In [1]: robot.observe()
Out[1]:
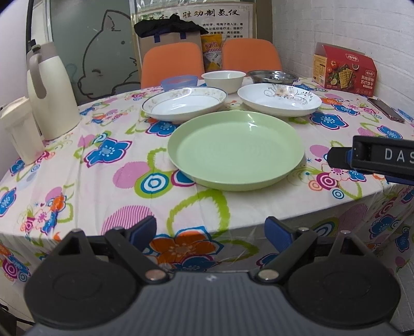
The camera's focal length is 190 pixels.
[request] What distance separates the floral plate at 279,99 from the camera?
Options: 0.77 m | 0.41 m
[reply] 0.41 m
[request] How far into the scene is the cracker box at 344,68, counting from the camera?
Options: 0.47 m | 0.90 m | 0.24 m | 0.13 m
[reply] 0.47 m
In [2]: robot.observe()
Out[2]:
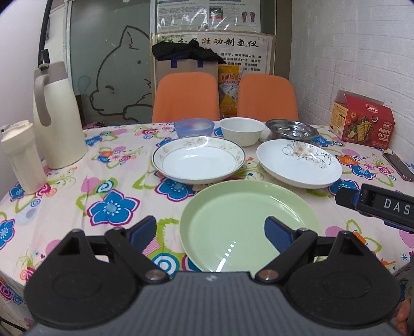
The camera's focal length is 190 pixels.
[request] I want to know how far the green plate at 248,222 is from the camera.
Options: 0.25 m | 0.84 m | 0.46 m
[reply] 0.25 m
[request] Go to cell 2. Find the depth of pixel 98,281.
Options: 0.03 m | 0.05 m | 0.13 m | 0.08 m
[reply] 0.05 m
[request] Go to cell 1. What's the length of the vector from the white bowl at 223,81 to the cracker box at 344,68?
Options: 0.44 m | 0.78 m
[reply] 0.44 m
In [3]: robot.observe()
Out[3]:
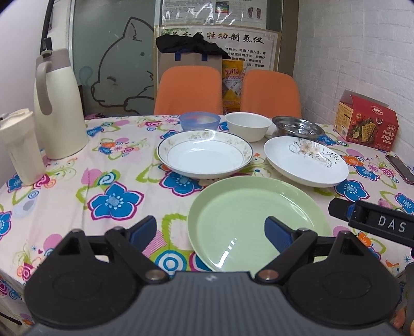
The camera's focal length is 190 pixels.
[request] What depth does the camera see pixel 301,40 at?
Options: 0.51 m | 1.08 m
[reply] 1.08 m
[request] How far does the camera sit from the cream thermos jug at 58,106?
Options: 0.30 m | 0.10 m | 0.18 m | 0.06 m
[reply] 0.30 m
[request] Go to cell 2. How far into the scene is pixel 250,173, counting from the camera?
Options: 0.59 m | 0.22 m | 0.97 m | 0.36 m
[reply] 0.36 m
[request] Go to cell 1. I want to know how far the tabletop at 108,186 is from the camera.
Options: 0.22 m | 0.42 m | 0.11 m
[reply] 0.22 m
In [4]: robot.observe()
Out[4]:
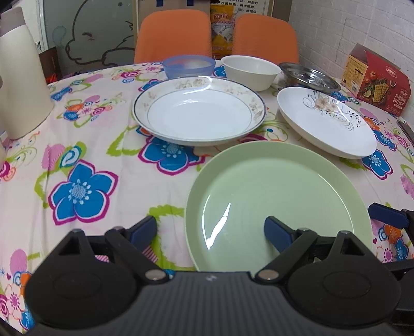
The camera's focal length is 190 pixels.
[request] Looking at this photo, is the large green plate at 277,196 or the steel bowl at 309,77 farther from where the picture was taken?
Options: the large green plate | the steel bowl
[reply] the steel bowl
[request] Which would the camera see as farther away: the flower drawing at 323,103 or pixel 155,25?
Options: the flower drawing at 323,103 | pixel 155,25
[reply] pixel 155,25
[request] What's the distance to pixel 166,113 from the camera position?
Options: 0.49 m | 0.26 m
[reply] 0.26 m
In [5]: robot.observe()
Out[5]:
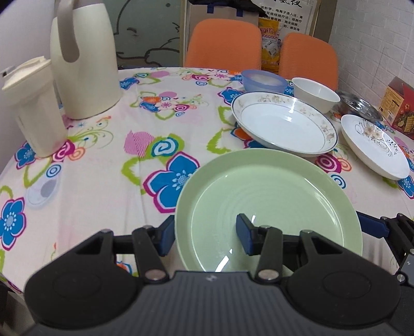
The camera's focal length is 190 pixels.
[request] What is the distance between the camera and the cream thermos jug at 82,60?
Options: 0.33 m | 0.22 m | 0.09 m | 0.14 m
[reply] 0.22 m
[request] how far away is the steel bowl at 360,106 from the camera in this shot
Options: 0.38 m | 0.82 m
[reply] 0.38 m
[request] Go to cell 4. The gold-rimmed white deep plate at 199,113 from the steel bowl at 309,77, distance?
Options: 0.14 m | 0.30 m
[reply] 0.30 m
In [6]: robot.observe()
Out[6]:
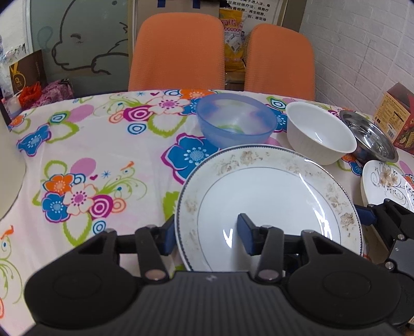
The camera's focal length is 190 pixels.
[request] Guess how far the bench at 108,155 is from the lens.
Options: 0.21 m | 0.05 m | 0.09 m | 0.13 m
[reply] 0.21 m
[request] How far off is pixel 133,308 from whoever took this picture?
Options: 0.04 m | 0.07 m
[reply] 0.04 m
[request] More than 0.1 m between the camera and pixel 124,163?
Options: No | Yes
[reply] Yes
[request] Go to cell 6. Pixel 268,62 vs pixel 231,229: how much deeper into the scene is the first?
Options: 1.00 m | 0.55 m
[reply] 0.55 m
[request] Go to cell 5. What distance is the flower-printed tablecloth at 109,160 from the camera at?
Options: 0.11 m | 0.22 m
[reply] 0.22 m
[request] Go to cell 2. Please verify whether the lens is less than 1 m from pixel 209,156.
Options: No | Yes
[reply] Yes
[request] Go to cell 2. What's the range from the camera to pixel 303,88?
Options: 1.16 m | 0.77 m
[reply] 1.16 m
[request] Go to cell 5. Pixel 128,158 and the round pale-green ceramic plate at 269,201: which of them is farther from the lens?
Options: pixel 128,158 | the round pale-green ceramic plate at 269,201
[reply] pixel 128,158
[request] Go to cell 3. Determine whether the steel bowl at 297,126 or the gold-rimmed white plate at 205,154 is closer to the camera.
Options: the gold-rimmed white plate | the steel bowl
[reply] the gold-rimmed white plate
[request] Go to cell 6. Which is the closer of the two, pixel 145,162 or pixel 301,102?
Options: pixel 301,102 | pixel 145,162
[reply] pixel 145,162
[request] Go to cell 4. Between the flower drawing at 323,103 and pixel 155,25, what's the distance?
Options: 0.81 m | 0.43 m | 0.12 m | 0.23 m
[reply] 0.81 m
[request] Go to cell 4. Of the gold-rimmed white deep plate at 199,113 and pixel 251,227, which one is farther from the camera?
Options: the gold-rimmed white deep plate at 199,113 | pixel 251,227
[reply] the gold-rimmed white deep plate at 199,113
